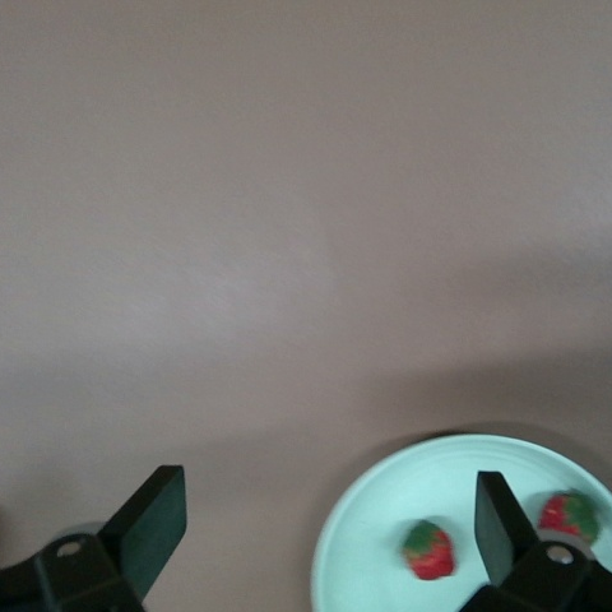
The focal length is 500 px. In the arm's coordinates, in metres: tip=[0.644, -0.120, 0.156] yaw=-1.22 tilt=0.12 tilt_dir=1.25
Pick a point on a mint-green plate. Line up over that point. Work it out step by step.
Mint-green plate: at (427, 481)
Where the gripper would land: (369, 403)
Gap right in the picture ~ 0.037 m
Gap up in the picture ~ -0.050 m
Picture right, in the arm's axes = (cos(yaw), sin(yaw)) = (cos(-1.22), sin(-1.22)) = (0.344, -0.939)
Picture up, in the arm's axes = (-sin(yaw), cos(yaw)) = (0.939, 0.344)
Move = gap right * picture right + gap up * picture up = 0.037 * (0.344, -0.939) + (-0.050) * (0.939, 0.344) = (-0.034, -0.052) m
New position = tip + move = (0.644, -0.120) + (-0.034, -0.052) = (0.610, -0.172) m
Length of the move = sqrt((-0.034)**2 + (-0.052)**2) = 0.062 m
Already lined up (within 0.02 m)? 0.062 >= 0.02, so no
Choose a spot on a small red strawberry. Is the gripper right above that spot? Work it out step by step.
Small red strawberry: at (427, 545)
Where the gripper would land: (369, 403)
Gap right in the picture ~ 0.035 m
Gap up in the picture ~ -0.081 m
Picture right, in the arm's axes = (cos(yaw), sin(yaw)) = (cos(-1.22), sin(-1.22)) = (0.344, -0.939)
Picture up, in the arm's axes = (-sin(yaw), cos(yaw)) = (0.939, 0.344)
Move = gap right * picture right + gap up * picture up = 0.035 * (0.344, -0.939) + (-0.081) * (0.939, 0.344) = (-0.064, -0.061) m
New position = tip + move = (0.644, -0.120) + (-0.064, -0.061) = (0.580, -0.181) m
Length of the move = sqrt((-0.064)**2 + (-0.061)**2) = 0.088 m
Lined up (within 0.02 m)? 0.088 >= 0.02, so no
